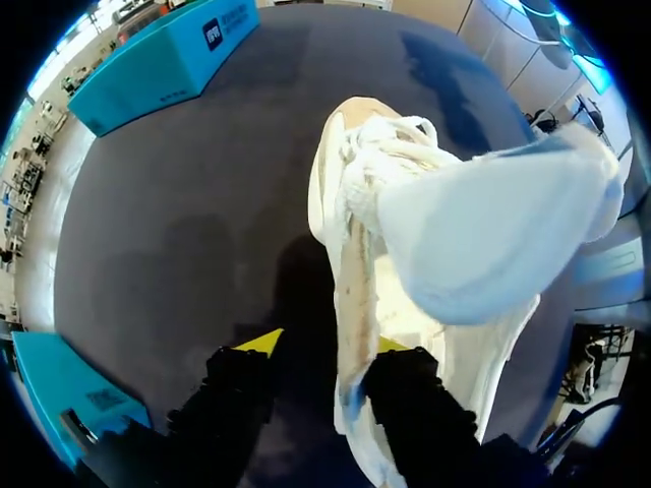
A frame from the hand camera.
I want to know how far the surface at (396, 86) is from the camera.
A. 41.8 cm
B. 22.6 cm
B. 22.6 cm
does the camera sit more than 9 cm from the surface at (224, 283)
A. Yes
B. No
A. Yes
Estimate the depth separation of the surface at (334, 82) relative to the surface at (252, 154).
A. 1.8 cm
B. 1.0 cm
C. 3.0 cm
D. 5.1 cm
C. 3.0 cm
